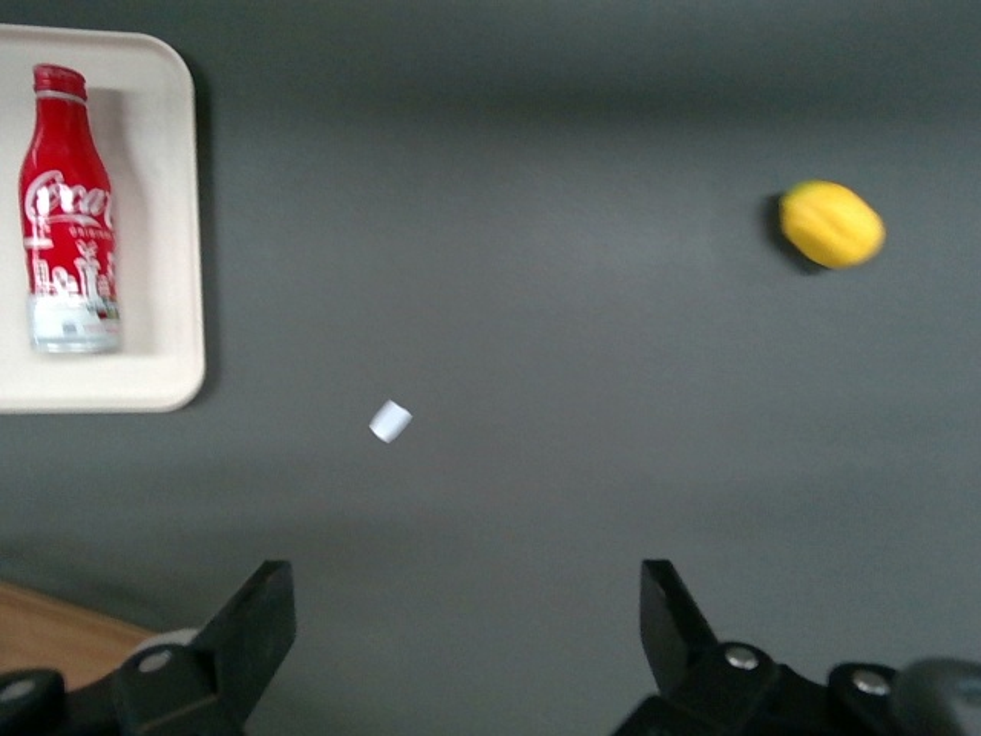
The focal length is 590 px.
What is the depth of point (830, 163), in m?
0.489
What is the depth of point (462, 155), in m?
0.454
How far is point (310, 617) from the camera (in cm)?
47.9
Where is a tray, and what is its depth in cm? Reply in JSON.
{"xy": [141, 88], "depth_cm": 42.2}
